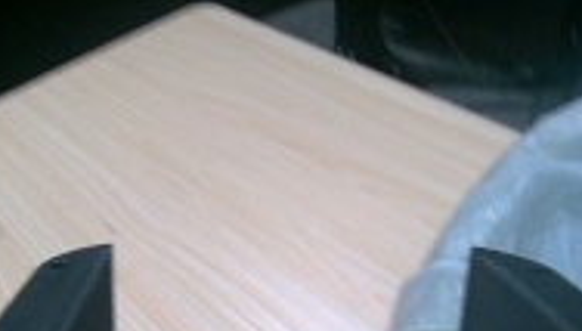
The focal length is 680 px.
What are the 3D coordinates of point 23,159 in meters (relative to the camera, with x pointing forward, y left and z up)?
(0.511, 0.209, 0.005)

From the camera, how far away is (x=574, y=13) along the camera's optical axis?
64.35 inches

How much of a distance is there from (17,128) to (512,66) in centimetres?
141.4

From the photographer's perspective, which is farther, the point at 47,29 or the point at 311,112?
the point at 47,29

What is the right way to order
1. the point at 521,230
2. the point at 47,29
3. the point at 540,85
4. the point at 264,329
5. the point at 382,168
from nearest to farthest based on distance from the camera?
the point at 521,230 < the point at 264,329 < the point at 382,168 < the point at 47,29 < the point at 540,85

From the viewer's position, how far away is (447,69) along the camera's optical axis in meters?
1.773

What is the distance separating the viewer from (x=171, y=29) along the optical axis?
65.8cm

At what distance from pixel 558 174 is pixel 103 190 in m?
0.353

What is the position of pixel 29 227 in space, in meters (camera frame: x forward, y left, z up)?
(0.447, 0.180, -0.042)

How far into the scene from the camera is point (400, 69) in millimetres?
1770

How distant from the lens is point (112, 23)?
1.235 meters

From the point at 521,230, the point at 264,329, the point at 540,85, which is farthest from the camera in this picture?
the point at 540,85

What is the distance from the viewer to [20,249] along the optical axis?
1.415ft

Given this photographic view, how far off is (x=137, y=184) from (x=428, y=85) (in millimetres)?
1360

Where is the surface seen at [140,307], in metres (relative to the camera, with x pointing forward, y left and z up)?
(0.384, 0.088, -0.084)

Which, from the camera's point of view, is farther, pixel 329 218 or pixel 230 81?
pixel 230 81

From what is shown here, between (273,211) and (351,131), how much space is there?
0.098 meters

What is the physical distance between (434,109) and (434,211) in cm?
10.9

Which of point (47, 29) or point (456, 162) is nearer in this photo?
point (456, 162)

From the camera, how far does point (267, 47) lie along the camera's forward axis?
1.992 feet

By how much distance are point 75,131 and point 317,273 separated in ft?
0.820

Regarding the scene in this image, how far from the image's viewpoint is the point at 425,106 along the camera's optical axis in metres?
0.519

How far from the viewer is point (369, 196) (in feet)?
1.466
